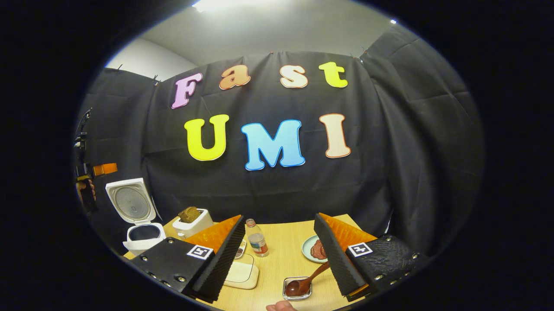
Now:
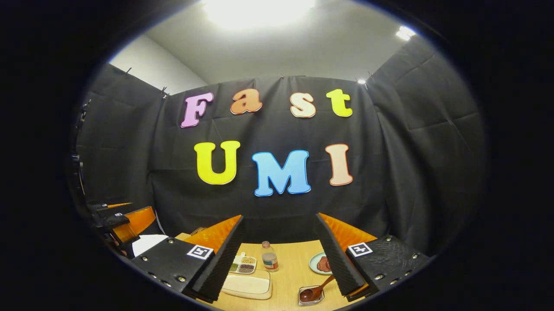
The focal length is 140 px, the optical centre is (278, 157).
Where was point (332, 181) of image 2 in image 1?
[328, 153]
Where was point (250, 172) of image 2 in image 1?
[240, 146]
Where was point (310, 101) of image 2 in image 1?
[302, 72]
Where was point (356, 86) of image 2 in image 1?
[351, 60]
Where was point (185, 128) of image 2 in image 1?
[176, 109]
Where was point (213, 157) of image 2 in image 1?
[203, 133]
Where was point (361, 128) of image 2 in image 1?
[358, 99]
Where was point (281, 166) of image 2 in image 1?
[272, 137]
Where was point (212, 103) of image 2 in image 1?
[201, 83]
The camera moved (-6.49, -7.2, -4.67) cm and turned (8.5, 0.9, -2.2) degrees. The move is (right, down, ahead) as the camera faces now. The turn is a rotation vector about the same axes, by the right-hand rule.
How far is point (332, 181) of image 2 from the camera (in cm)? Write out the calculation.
Match in image 1: (328, 153)
Lens distortion: small
Corrected for the turn = (328, 153) rotated by (-8.5, -0.9, 2.2) degrees = (326, 176)
Disparity in x = 326 - 332 = -6 px, too small to triangulate
Depth ≈ 83.5 cm
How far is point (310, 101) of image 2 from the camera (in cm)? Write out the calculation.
Match in image 1: (302, 72)
Lens distortion: too large to triangulate
Depth ≈ 96.8 cm
